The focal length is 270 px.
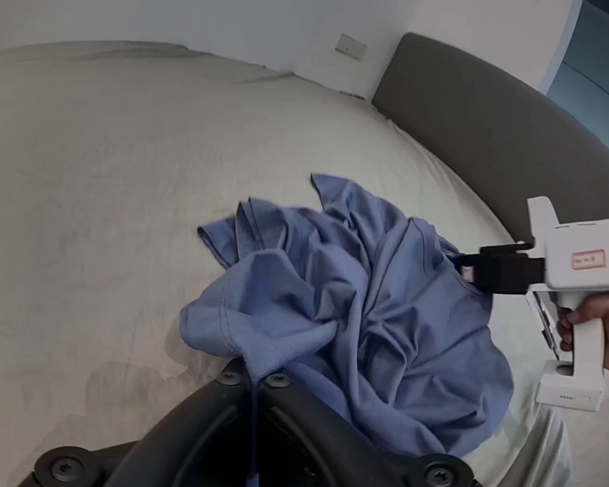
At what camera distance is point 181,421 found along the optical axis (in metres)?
0.06

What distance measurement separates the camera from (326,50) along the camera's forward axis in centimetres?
115.1

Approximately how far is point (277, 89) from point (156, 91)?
453 mm

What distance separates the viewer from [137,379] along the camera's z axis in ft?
0.44

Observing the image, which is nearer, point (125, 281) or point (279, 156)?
point (125, 281)

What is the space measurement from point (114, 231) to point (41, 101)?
40.0 cm

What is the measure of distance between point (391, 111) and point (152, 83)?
120.4 centimetres

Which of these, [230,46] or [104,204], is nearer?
[104,204]

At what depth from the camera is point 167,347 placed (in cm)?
15.9

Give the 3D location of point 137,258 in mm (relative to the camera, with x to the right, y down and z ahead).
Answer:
(-137, 13, 193)

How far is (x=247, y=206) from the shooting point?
26.6 cm

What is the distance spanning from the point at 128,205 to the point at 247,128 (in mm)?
299

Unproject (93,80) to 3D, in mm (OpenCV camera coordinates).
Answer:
(-454, -374, 398)

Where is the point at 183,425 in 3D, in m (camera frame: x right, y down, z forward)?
(-0.031, 0.050, 0.057)

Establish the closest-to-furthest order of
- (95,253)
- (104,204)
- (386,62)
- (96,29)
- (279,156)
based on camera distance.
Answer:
(95,253) < (104,204) < (279,156) < (96,29) < (386,62)

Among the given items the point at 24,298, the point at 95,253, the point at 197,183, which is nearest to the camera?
the point at 24,298

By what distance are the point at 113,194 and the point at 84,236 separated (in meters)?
0.06

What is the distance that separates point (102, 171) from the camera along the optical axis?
23.7cm

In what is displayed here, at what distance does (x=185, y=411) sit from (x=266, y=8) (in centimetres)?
138.6

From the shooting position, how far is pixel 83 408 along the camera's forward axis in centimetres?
10.3

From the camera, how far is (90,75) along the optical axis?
16.41 inches

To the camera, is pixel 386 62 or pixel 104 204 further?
pixel 386 62

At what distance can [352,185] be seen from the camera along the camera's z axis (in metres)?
0.41
